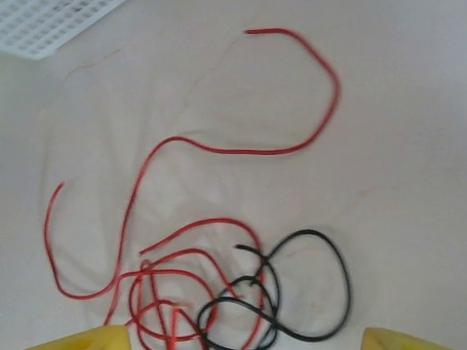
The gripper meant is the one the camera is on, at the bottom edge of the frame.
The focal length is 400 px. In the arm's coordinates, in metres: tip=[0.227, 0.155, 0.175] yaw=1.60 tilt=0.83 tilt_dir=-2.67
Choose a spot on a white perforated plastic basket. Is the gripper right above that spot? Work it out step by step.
White perforated plastic basket: pixel (22, 6)
Going straight down, the gripper lands at: (361, 327)
Offset right in the image: about -0.250 m
Offset up in the image: about 0.254 m
Image right, in the arm's axes = (cos(yaw), sin(yaw)) = (cos(1.60), sin(1.60)) = (-0.029, 1.000)
Image up, in the arm's axes = (-sin(yaw), cos(yaw)) = (-1.000, -0.029)
Move = offset right * image right + offset up * image up = -0.250 * (-0.029, 1.000) + 0.254 * (-1.000, -0.029) = (-0.247, -0.257) m
Goal = tip + move = (0.227, 0.155) + (-0.247, -0.257) = (-0.020, -0.102) m
Distance to move = sqrt((-0.247)^2 + (-0.257)^2) = 0.356 m
Lined up (within 0.02 m)? 0.356 >= 0.02, so no
